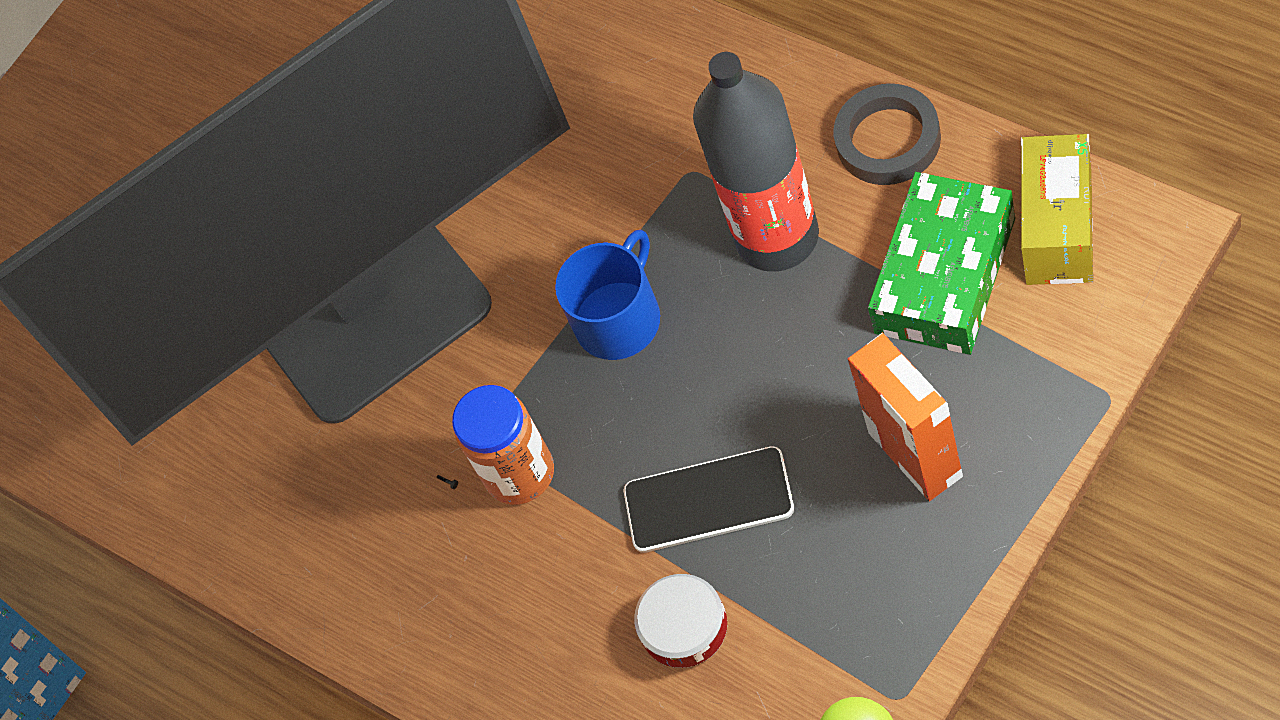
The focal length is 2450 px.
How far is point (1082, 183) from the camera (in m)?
2.390
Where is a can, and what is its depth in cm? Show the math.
Pixel: (681, 620)
Opposite edges: (660, 579), (701, 662)
Apparent span = √((701 - 660)² + (662 - 579)²) = 93 px
Physical span ≈ 8.9 cm
Depth = focal length × physical span / apparent span = 2450 × 8.9 / 93 = 234.5 cm
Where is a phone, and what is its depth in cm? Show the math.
Pixel: (708, 499)
Opposite edges: (628, 518), (787, 480)
Apparent span = √((787 - 628)² + (518 - 480)²) = 163 px
Physical span ≈ 16.0 cm
Depth = focal length × physical span / apparent span = 2450 × 16.0 / 163 = 240.5 cm
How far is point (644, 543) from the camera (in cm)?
238.2
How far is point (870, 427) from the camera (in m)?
2.369
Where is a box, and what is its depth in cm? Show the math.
Pixel: (942, 262)
Opposite edges: (915, 342), (968, 182)
Apparent span = √((968 - 915)² + (342 - 182)²) = 169 px
Physical span ≈ 17.0 cm
Depth = focal length × physical span / apparent span = 2450 × 17.0 / 169 = 246.4 cm
